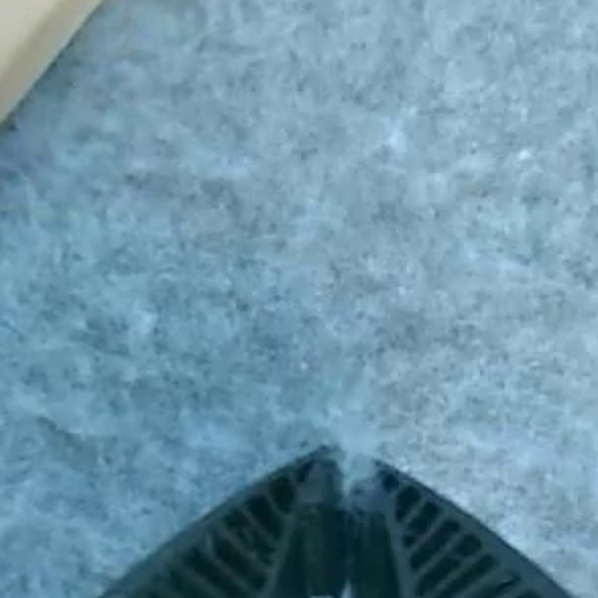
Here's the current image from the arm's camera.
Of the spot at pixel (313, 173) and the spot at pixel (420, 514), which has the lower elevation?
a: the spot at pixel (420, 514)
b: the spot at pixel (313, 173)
b: the spot at pixel (313, 173)
